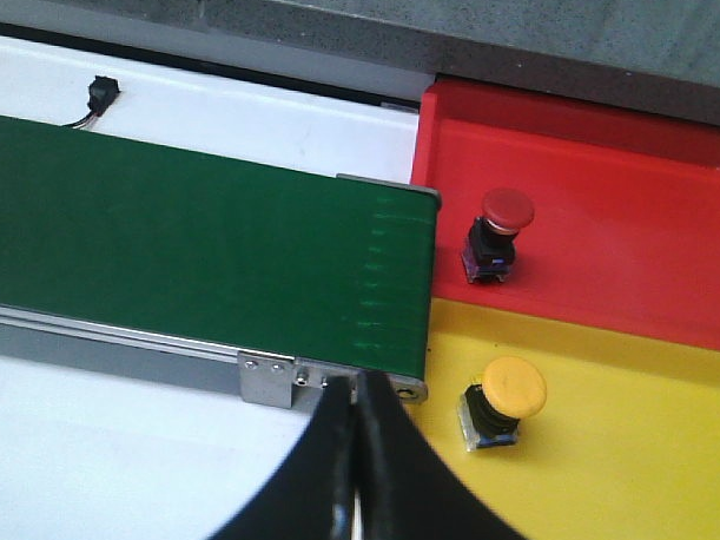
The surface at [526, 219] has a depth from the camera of 408 millimeters.
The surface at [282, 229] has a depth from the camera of 390 millimeters.
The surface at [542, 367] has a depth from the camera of 429 millimeters.
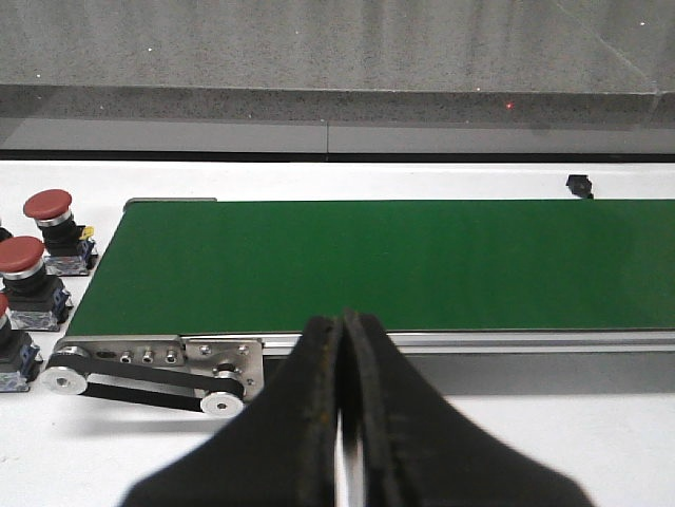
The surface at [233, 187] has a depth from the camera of 595 millimeters.
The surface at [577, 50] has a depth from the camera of 695 millimeters.
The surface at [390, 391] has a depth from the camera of 82 millimeters.
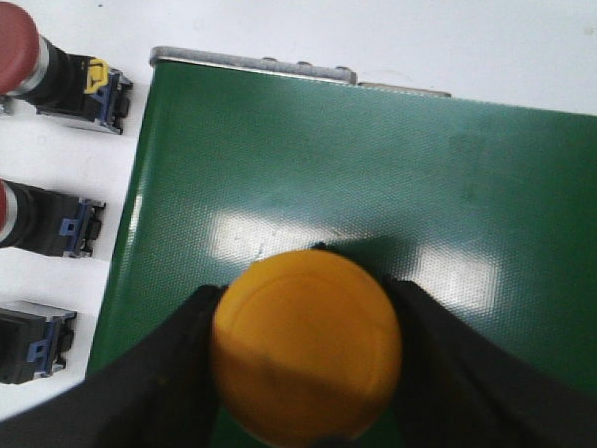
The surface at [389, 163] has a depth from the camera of 168 millimeters.
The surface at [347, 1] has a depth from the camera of 247 millimeters.
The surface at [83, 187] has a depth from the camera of 258 millimeters.
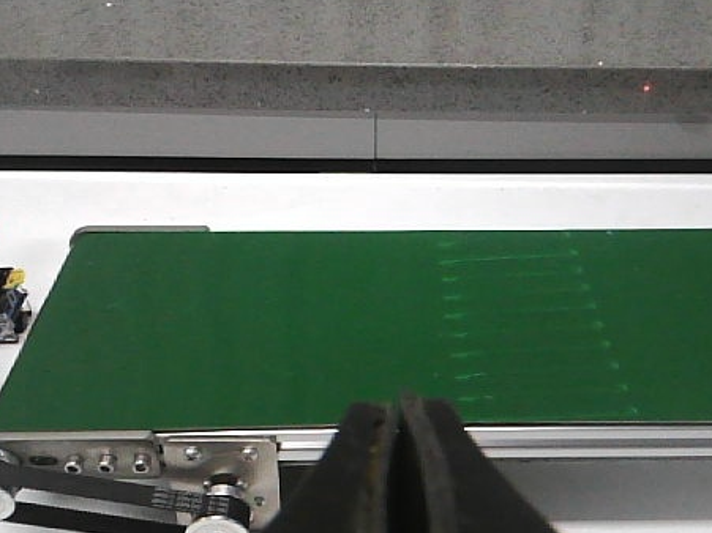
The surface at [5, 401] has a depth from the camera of 359 millimeters.
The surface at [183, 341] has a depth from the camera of 388 millimeters.
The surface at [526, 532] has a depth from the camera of 76 millimeters.
